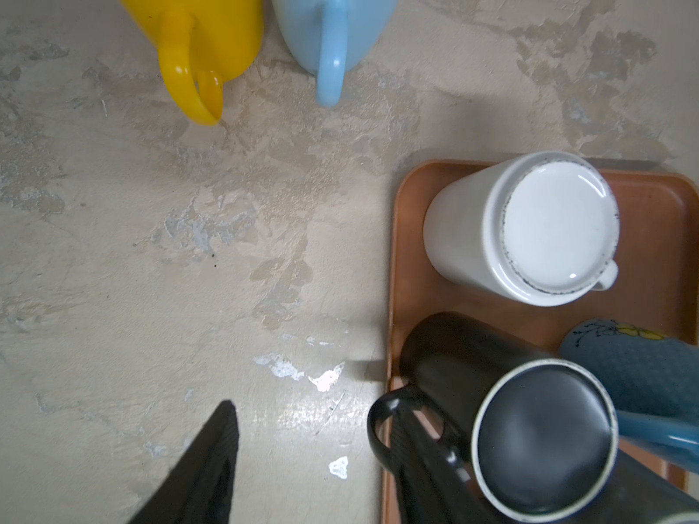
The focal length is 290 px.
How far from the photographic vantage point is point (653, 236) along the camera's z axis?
0.280m

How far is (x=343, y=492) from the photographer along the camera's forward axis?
0.250 metres

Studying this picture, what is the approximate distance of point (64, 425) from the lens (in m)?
0.208

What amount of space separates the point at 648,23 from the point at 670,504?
1.098 ft

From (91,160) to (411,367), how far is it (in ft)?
0.922

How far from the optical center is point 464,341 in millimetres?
197

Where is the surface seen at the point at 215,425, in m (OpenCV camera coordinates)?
(-0.035, 0.040, 0.075)

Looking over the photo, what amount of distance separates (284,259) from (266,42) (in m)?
0.157

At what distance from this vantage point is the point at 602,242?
0.583 feet

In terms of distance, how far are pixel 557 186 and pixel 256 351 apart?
0.731ft

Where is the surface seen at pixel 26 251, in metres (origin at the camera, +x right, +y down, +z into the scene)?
(-0.240, -0.007, 0.196)

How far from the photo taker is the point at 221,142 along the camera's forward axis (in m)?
0.215

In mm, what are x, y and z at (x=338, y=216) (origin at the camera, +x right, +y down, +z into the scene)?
(-10, -35, 234)

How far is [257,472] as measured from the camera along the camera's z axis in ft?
0.775

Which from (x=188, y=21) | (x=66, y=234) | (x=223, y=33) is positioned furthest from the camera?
(x=66, y=234)

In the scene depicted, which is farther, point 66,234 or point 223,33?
point 66,234

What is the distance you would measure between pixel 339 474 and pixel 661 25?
0.449m

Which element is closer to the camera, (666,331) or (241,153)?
(241,153)

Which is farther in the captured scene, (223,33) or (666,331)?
(666,331)

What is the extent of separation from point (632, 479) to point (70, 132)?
1.339 ft

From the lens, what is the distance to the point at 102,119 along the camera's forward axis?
0.200 metres

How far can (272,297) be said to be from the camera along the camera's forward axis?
229mm

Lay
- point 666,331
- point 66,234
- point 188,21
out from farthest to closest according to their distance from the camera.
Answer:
1. point 666,331
2. point 66,234
3. point 188,21
